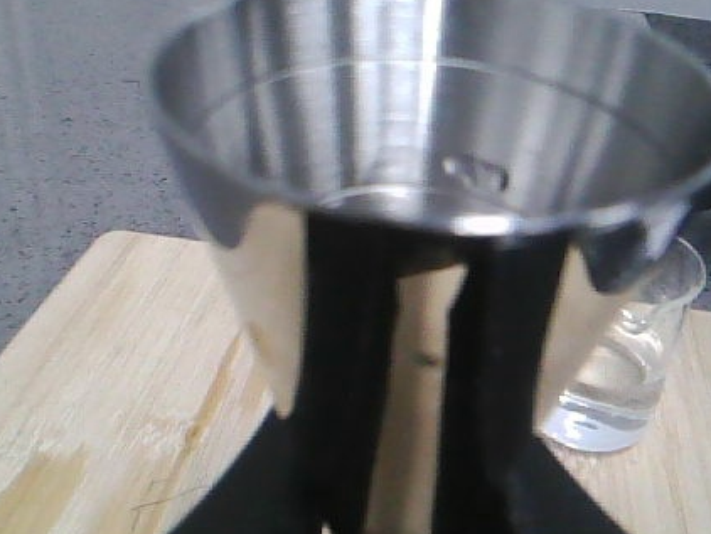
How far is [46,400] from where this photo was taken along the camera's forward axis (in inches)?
10.64

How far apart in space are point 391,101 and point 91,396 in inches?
7.48

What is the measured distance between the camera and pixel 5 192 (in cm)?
40.3

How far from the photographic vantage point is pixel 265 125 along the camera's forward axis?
0.352 feet

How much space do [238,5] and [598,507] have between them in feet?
0.224

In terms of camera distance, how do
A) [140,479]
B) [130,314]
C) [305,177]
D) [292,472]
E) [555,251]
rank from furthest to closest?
[130,314]
[140,479]
[305,177]
[292,472]
[555,251]

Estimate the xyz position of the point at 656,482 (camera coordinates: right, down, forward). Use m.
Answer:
(0.091, 0.065, 0.255)

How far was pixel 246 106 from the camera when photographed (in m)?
0.104

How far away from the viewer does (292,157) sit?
0.113 metres

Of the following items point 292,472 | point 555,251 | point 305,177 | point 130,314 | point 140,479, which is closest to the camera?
point 555,251

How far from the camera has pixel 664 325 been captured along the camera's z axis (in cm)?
24.2

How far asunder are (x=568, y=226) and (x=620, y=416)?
0.713 feet

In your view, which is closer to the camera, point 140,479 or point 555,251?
point 555,251

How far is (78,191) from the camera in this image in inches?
16.03

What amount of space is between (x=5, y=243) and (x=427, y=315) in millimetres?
343

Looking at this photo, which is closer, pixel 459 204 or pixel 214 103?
pixel 214 103

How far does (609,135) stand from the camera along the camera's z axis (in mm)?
105

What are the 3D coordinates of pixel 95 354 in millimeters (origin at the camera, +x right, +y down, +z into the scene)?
(-87, 29, 288)

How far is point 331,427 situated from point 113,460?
19.3 centimetres

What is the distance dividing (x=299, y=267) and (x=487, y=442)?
0.081 ft

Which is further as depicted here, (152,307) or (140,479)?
(152,307)

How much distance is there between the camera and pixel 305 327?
69 millimetres

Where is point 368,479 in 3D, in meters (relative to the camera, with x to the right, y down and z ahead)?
(0.001, 0.019, 0.078)
